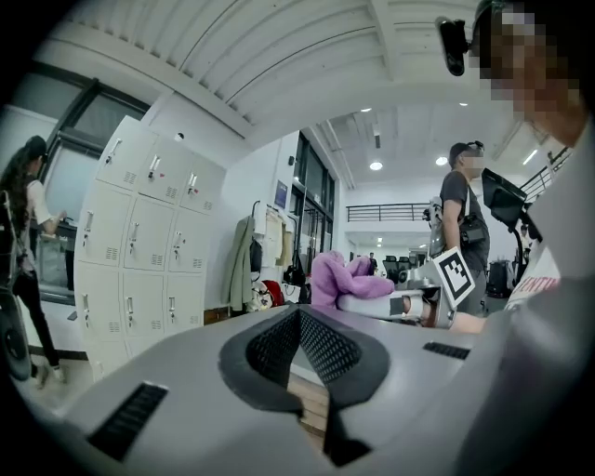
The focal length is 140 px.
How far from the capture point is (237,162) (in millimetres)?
1713

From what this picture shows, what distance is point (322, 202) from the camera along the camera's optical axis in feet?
16.815

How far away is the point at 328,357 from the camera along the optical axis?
7.1 cm

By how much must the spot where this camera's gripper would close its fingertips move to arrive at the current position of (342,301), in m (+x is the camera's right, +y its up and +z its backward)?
(0.044, -0.021, -0.042)

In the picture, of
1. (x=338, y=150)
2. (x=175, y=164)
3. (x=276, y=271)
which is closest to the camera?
(x=175, y=164)

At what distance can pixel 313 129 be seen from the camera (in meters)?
3.726

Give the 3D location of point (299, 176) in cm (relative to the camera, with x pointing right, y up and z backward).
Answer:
(4.9, 174.3, -377.0)

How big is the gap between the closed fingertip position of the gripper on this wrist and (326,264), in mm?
49

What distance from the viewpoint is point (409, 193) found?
16.885 ft

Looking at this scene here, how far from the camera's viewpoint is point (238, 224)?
1.563 metres

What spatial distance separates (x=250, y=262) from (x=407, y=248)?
755.8 centimetres

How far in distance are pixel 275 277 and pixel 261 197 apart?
143.2 cm

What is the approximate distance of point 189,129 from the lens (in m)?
1.092

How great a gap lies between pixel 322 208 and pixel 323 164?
6.434 ft

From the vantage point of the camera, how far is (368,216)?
6.086 meters

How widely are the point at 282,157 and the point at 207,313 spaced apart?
9.244ft

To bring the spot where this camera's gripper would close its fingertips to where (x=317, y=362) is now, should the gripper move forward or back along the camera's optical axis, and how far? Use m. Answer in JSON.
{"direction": "back", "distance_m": 0.031}

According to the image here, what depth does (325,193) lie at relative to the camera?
5.380 m

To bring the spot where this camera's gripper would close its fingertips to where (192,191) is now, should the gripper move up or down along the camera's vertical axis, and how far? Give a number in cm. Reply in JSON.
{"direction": "up", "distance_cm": 40.7}

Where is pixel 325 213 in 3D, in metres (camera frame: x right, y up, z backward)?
(1.047, 0.926, -5.196)

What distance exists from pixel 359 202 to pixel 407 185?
241.0cm

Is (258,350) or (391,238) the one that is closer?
(258,350)

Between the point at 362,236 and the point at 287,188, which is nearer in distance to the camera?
the point at 287,188

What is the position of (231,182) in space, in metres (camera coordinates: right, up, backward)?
(-0.864, 0.724, -1.672)

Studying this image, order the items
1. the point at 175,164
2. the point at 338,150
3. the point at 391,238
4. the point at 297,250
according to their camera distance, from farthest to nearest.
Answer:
the point at 391,238 → the point at 338,150 → the point at 297,250 → the point at 175,164

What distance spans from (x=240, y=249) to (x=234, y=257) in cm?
10.5

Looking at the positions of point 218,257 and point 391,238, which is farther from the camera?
point 391,238
